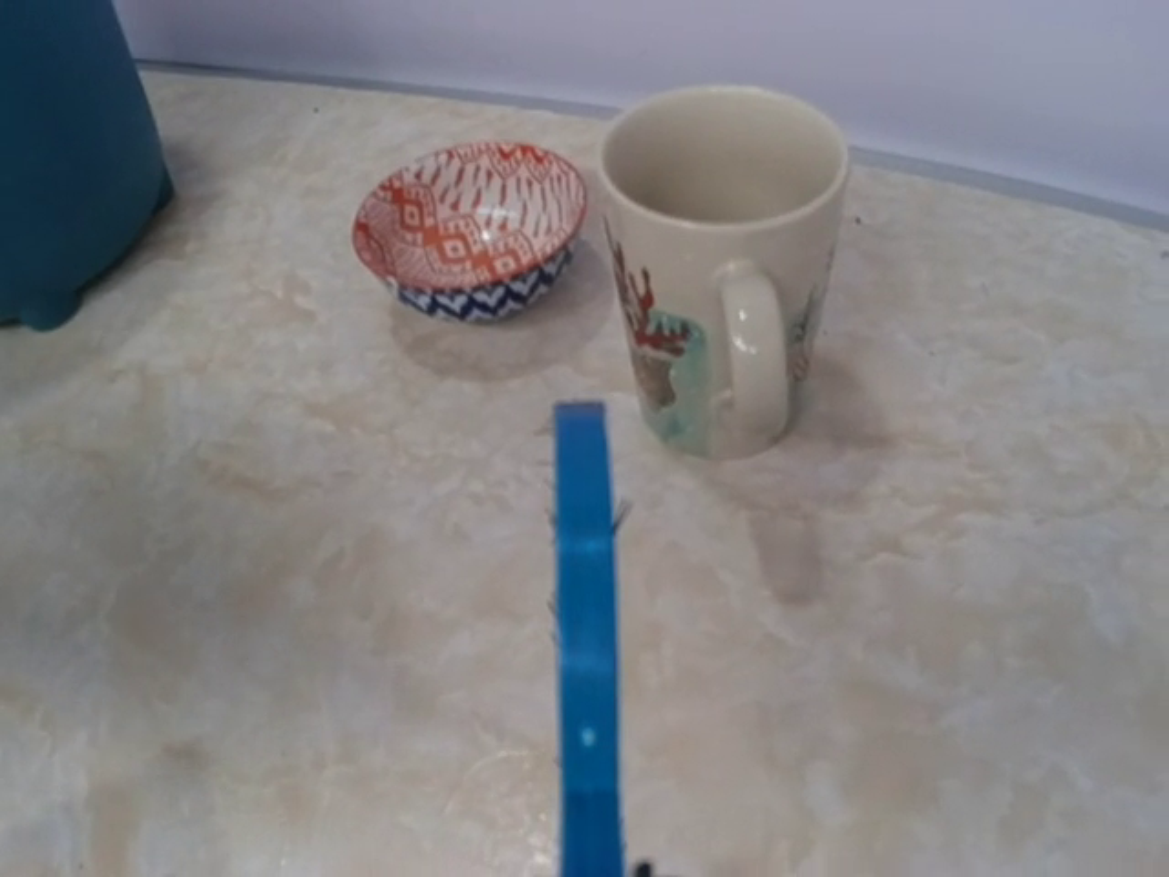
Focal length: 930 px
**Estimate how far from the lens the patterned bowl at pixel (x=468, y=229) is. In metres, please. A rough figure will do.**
The camera is 0.50 metres from the patterned bowl at pixel (x=468, y=229).

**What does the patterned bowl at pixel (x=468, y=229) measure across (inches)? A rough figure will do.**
Around 4 inches, I'd say.

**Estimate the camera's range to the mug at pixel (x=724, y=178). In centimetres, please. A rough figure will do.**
Approximately 37 centimetres.

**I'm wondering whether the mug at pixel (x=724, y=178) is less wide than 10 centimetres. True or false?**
true

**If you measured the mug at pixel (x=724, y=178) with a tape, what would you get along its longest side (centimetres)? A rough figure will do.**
16 centimetres or so.

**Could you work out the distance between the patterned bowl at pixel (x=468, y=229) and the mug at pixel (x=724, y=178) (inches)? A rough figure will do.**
That's roughly 7 inches.

